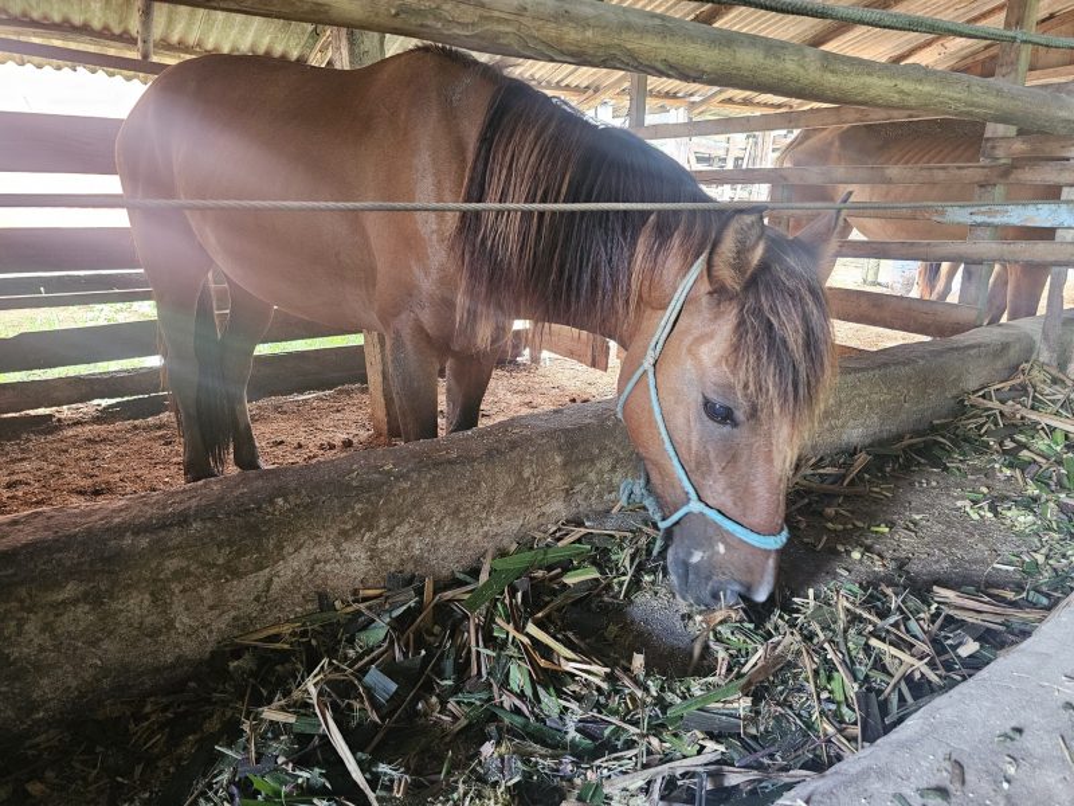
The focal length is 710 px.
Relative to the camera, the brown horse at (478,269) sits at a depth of 1.45 meters.
